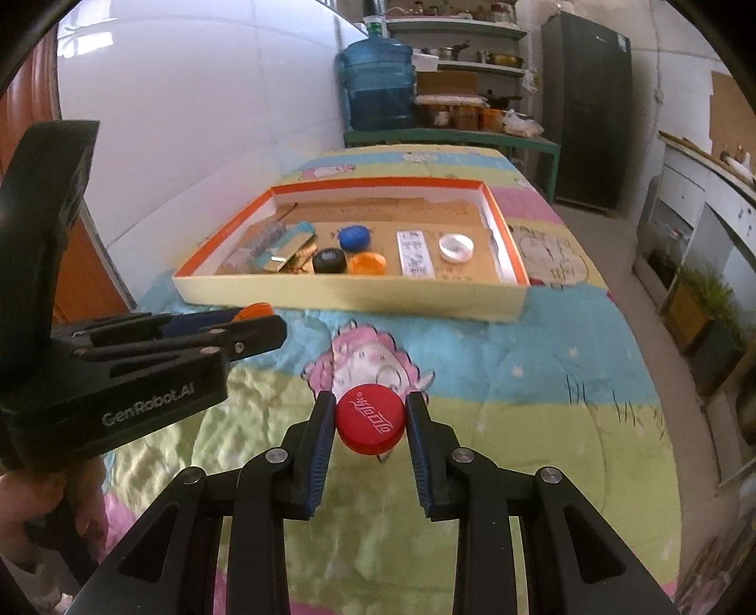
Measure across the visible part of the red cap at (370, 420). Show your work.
Actual span ≈ 3.0 cm
Endpoints: (362, 454), (379, 384)
Span in the image = √((379 - 362)² + (454 - 384)²) = 72 px
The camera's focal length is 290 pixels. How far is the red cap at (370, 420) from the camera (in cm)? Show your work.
Distance = focal length × actual span / span in the image = 290 × 3.0 / 72 = 12.1 cm
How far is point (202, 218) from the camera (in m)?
0.364
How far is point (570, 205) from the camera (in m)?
1.629
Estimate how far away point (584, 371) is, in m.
0.155
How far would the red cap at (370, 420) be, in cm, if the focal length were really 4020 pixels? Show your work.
Distance = focal length × actual span / span in the image = 4020 × 3.0 / 72 = 167.5 cm
